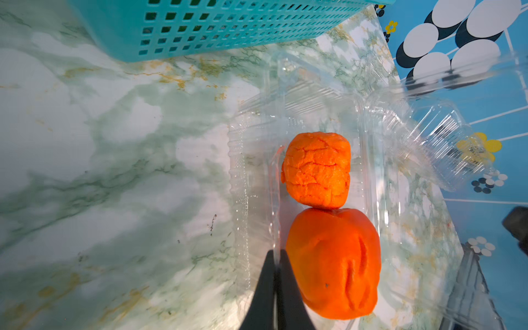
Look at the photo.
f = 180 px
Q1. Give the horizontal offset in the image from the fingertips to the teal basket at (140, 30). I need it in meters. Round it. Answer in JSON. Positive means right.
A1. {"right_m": -0.08}

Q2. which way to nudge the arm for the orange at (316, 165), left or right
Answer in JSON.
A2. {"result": "right"}

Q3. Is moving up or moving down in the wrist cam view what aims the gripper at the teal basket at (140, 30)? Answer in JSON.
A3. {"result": "up"}

